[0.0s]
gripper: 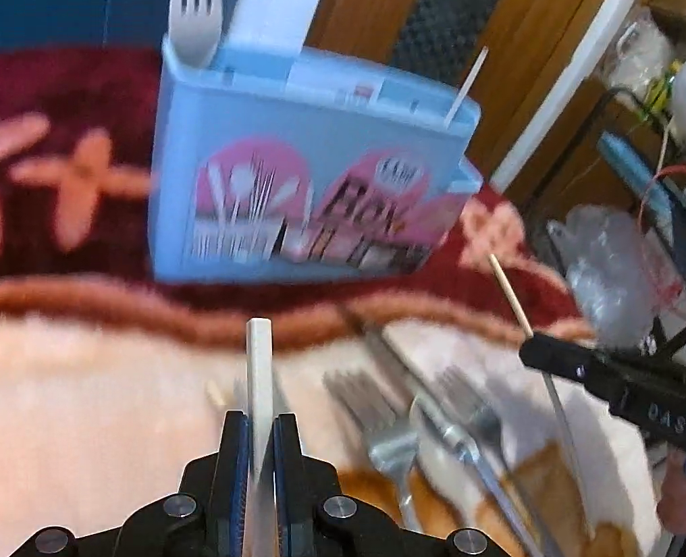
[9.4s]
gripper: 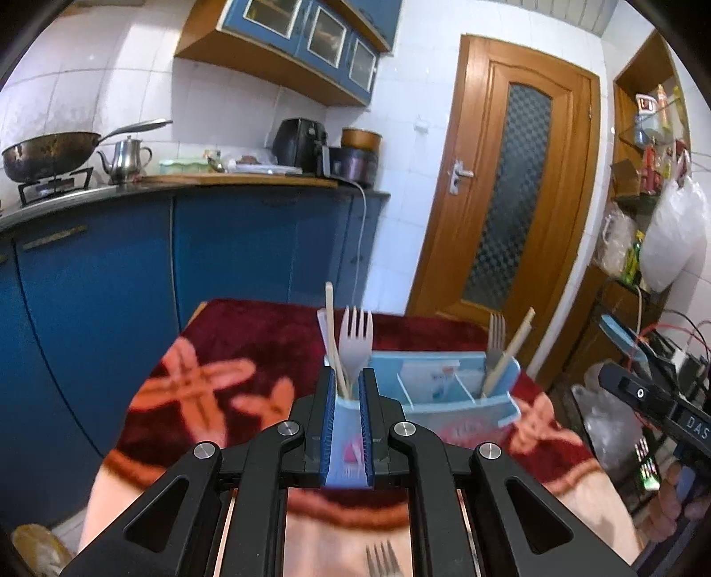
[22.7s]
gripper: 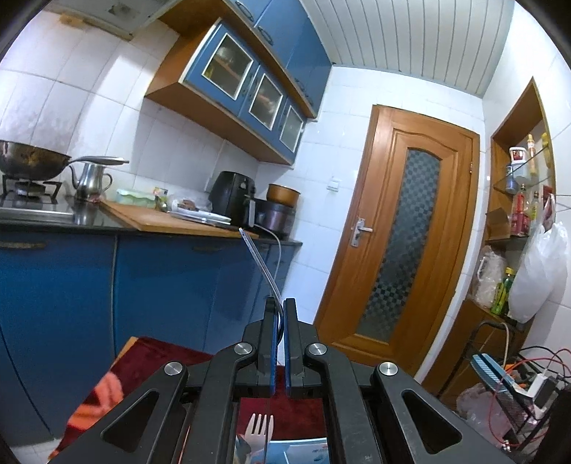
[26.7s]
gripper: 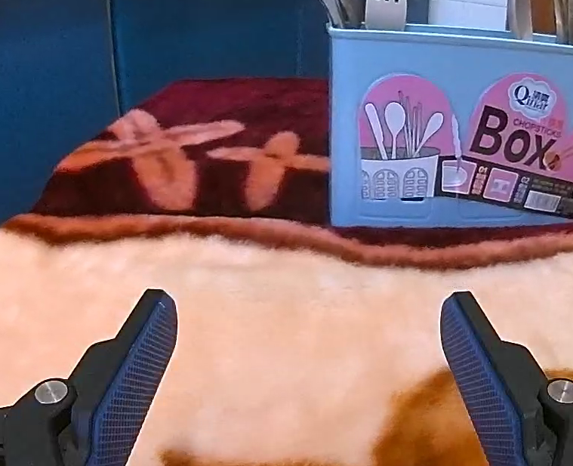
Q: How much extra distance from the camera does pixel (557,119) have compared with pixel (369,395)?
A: 0.062 m
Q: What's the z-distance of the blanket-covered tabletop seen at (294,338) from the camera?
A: 0.187 m
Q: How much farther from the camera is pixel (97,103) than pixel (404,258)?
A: 0.452 m
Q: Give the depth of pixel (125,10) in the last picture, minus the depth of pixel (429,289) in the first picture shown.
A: 0.372 m
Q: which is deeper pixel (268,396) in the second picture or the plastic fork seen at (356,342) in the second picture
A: pixel (268,396) in the second picture
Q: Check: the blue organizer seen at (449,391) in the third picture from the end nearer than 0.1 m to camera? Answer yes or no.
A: no
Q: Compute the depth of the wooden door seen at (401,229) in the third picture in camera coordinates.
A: 1.278 m
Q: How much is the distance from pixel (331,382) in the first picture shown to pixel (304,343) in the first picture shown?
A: 0.024 m
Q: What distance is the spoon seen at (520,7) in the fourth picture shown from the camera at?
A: 0.243 m
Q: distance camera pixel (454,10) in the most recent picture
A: 1.428 m
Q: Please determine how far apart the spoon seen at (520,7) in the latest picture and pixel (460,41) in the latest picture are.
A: 0.084 m
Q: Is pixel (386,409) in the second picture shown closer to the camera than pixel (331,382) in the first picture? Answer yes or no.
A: yes
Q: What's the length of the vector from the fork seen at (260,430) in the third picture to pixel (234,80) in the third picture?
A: 1.183 m
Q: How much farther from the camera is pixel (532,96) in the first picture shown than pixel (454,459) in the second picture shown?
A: 1.244 m
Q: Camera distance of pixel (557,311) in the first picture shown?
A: 0.343 m
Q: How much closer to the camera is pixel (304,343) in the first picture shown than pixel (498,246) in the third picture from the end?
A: 1.052 m
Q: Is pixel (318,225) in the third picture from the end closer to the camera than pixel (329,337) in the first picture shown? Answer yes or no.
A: no
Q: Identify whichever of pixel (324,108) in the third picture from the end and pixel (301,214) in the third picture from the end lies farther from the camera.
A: pixel (324,108) in the third picture from the end
